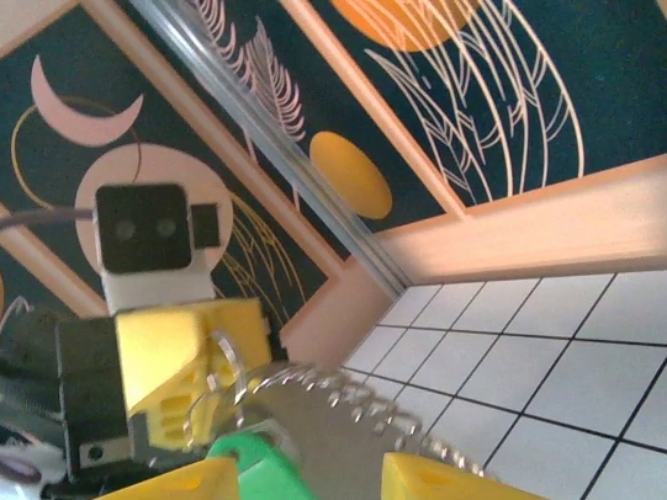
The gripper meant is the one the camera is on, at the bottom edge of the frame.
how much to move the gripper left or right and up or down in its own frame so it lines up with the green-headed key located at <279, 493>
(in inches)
0.3 left, then 1.7 down
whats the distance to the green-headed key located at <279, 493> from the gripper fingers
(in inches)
2.2
